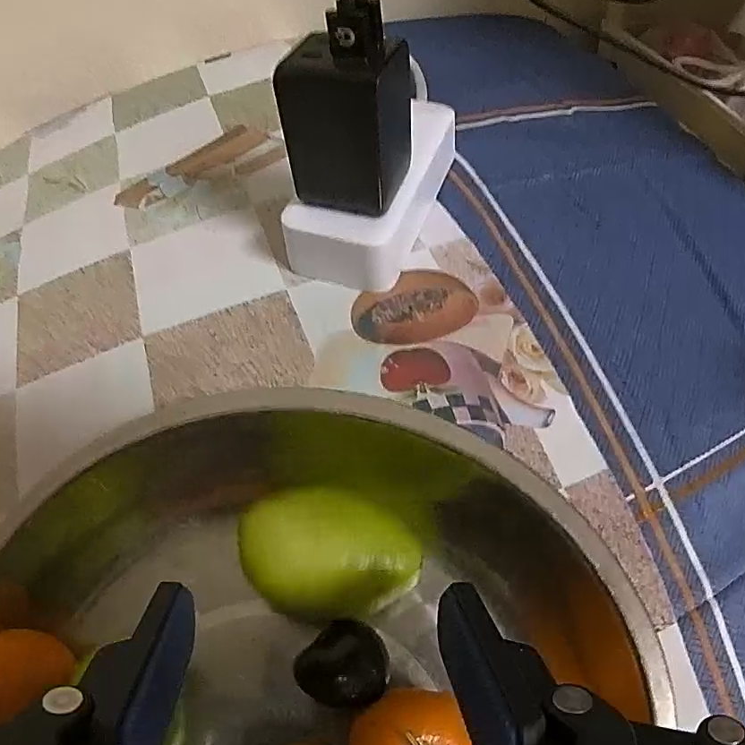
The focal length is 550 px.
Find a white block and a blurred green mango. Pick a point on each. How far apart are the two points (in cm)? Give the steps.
White block: pixel (346, 242), depth ≈ 20.1 cm
Blurred green mango: pixel (329, 550), depth ≈ 14.8 cm
Offset in the image plane ≈ 10.8 cm
Depth offset = 20.1 - 14.8 = 5.3 cm
Distance = √(offset in the image plane² + depth offset²) = √(10.8² + 5.3²) = 12.0 cm
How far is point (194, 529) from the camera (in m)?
0.185
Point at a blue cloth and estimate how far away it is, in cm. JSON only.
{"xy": [672, 269], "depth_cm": 20.9}
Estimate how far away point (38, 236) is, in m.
0.267
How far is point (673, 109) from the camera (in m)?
0.267
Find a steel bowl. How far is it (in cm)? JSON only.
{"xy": [503, 466], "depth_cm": 15.1}
